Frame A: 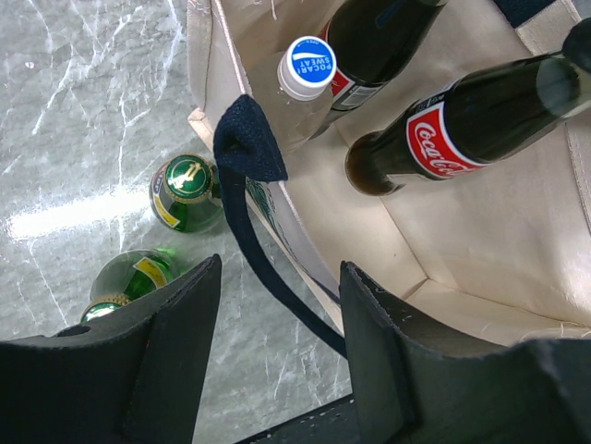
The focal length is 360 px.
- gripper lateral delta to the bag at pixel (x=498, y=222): right by 181 mm
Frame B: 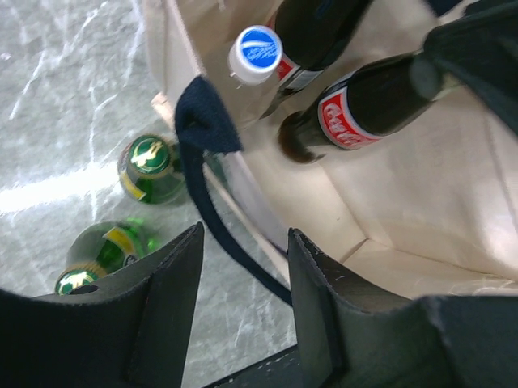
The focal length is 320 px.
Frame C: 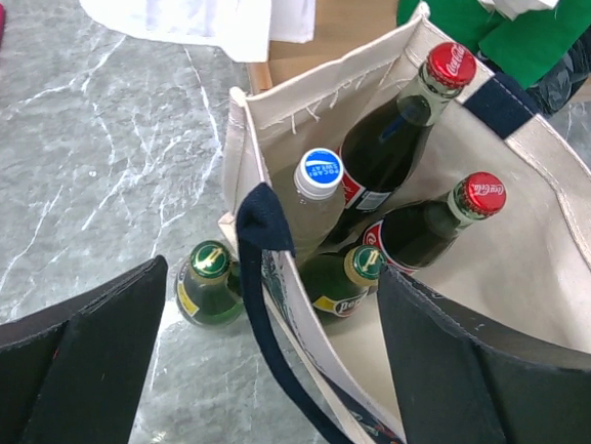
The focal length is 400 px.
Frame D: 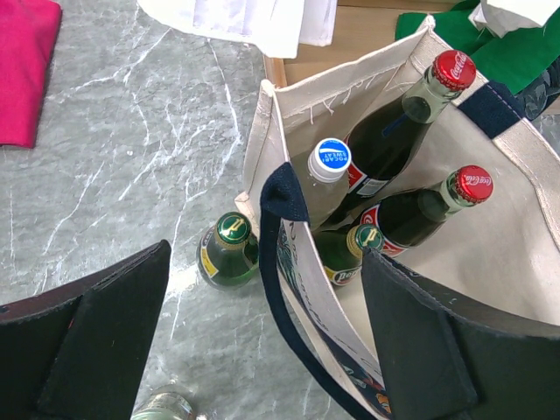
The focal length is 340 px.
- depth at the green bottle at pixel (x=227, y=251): 280 mm
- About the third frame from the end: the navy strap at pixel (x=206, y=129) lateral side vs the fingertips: left
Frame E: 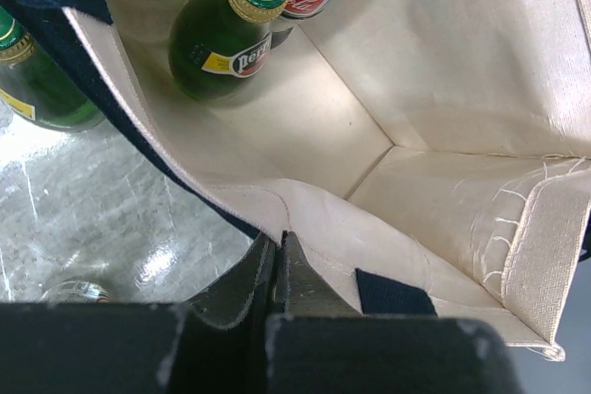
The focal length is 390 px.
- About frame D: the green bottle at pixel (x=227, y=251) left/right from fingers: left by 37 mm
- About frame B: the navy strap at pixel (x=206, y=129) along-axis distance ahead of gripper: 32 mm
